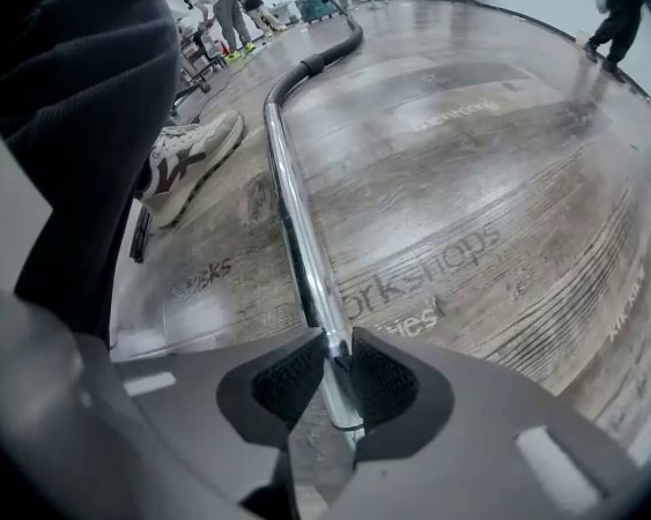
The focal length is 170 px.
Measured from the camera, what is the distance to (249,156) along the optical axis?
0.257 metres

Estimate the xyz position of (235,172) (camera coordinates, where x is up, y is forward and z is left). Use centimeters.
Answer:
(14.3, 25.9, 15.3)

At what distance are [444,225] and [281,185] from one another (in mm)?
166

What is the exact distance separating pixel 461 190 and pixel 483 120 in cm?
12.0

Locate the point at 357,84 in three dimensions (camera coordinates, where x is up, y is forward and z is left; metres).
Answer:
(0.284, 0.205, -0.048)

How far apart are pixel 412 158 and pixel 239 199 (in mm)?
226

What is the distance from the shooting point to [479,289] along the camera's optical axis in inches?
4.04

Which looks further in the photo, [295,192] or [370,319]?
[295,192]

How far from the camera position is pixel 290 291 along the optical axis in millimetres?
165

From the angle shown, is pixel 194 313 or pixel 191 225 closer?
pixel 194 313

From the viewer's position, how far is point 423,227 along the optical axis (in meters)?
0.129

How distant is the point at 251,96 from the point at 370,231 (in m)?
0.565

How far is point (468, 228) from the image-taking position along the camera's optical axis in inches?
4.52

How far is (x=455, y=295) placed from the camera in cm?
10.9

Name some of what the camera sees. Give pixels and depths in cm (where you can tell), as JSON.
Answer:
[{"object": "floor", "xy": [369, 203], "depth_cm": 15.1}, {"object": "hose", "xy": [341, 51]}]

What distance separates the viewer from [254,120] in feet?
0.980

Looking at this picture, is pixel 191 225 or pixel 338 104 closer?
pixel 338 104

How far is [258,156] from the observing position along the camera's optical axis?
0.810 ft
